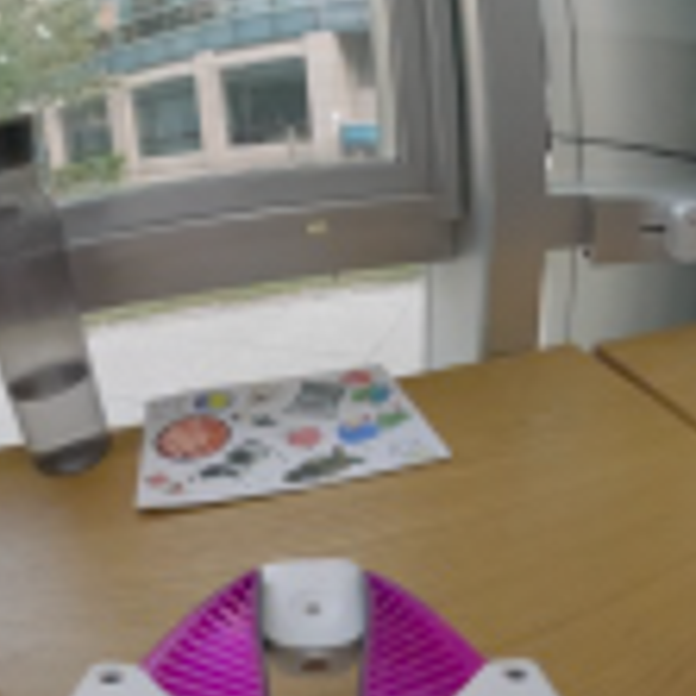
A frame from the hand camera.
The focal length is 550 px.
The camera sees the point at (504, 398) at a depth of 43.3 centimeters.
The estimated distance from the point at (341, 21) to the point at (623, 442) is 43.4 centimeters.
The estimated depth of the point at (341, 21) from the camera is 44.9 centimeters.
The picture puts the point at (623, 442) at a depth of 36.5 centimeters.
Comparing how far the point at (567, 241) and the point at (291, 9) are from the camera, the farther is the point at (567, 241).
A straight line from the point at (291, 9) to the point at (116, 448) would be 41.3 centimeters long.
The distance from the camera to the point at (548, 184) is 56.0 centimeters.
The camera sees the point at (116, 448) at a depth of 39.1 centimeters.
